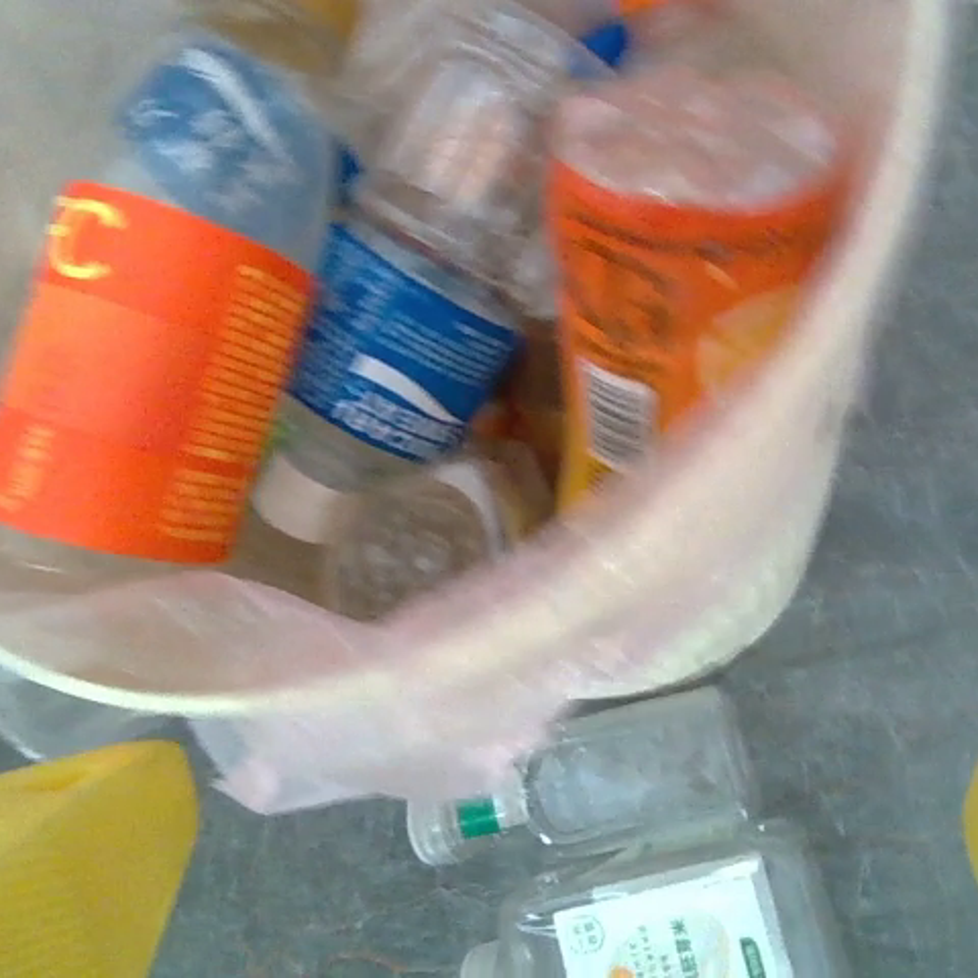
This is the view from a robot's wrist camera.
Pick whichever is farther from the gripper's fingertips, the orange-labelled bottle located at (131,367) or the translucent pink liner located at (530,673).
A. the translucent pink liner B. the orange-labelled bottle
B
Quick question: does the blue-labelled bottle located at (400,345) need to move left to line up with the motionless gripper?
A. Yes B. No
B
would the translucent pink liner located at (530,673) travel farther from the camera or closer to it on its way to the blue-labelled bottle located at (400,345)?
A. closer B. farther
B
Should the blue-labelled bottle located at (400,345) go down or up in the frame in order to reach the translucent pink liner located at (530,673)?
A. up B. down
B
